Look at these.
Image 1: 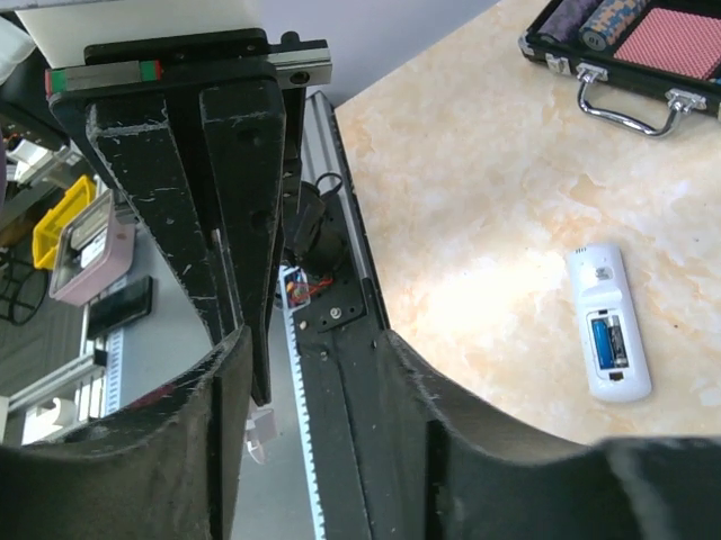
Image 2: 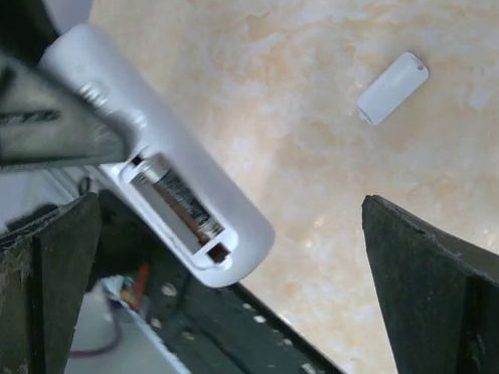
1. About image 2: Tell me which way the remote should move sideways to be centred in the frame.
right
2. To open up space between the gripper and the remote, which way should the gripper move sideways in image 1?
left
